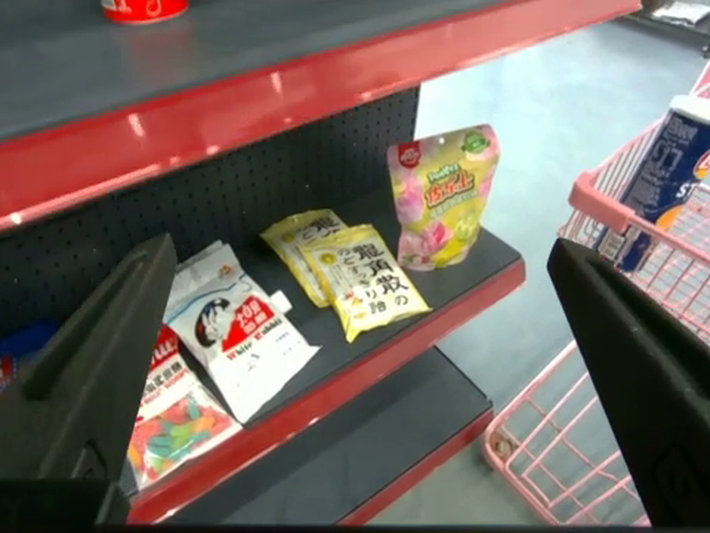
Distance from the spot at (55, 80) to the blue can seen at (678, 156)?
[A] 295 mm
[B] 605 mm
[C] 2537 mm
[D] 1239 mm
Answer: [B]
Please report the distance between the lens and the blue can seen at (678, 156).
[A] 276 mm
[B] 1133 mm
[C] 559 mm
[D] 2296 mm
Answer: [C]
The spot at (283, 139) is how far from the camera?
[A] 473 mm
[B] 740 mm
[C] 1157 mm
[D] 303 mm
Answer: [B]
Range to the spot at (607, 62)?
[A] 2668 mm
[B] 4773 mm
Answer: [A]
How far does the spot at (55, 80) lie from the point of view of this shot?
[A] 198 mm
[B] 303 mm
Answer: [B]
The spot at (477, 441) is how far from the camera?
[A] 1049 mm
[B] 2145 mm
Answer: [A]
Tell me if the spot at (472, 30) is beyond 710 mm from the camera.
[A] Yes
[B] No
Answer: [B]
